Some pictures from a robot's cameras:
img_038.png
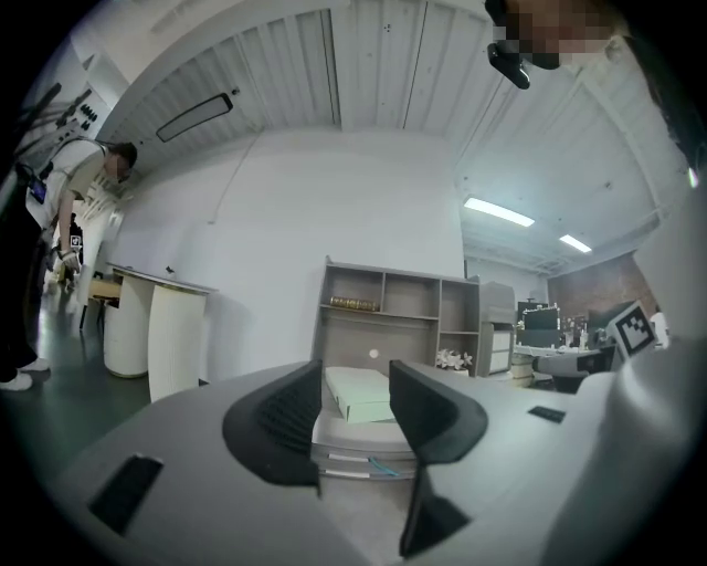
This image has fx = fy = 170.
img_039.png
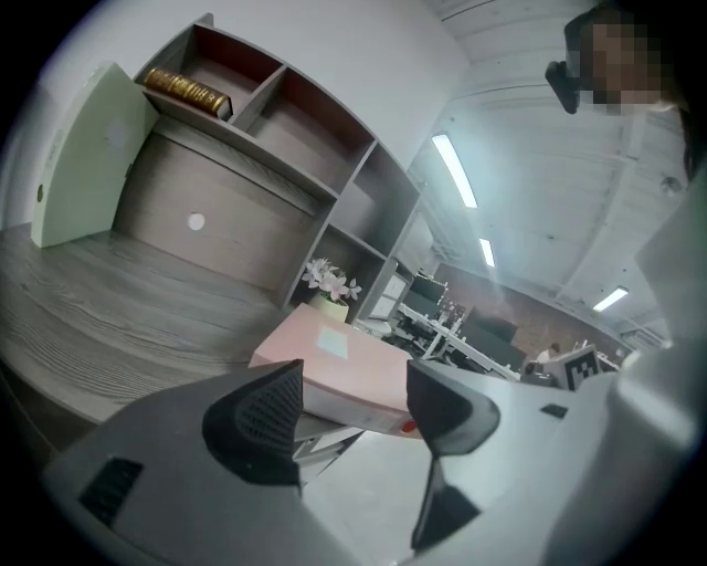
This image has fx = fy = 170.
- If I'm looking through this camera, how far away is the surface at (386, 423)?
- Roughly 0.190 m.
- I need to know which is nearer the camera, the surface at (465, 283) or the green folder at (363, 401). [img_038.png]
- The green folder at (363, 401).
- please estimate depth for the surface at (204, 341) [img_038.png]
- Roughly 0.894 m.
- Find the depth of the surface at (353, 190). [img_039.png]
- Roughly 0.533 m.
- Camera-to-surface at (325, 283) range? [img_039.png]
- Roughly 0.450 m.
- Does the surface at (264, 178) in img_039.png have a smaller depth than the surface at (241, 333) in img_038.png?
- Yes.
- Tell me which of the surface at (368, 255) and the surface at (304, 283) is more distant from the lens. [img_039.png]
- The surface at (368, 255).
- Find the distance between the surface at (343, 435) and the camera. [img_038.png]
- Roughly 0.776 m.
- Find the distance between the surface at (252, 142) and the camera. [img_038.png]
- Roughly 1.303 m.
